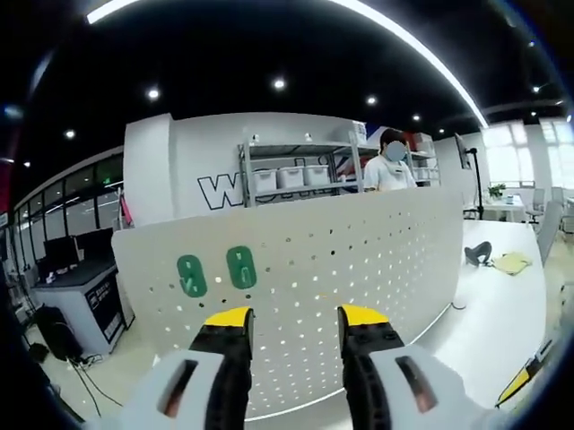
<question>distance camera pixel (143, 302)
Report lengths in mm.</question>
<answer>141</answer>
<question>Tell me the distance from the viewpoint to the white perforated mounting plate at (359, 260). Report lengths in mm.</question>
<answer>229</answer>
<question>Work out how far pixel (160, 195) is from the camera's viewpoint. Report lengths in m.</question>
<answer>1.887</answer>
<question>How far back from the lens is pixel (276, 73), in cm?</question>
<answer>199.7</answer>
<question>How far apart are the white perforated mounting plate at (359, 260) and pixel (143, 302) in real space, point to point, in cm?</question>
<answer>26.2</answer>
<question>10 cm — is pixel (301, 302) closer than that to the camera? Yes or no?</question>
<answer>No</answer>
